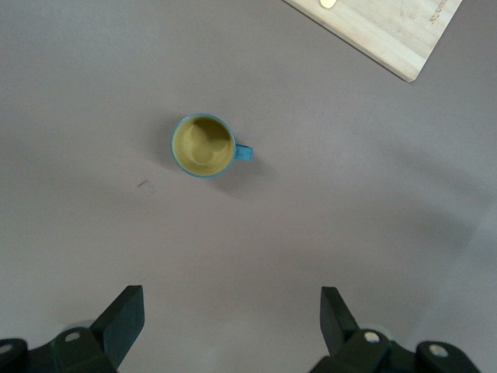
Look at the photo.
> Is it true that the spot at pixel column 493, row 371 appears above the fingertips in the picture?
No.
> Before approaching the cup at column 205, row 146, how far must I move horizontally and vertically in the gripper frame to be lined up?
Left by 0.059 meters / up by 0.102 meters.
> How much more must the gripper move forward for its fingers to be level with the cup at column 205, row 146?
0.300 meters.
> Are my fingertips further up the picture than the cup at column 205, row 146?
No.
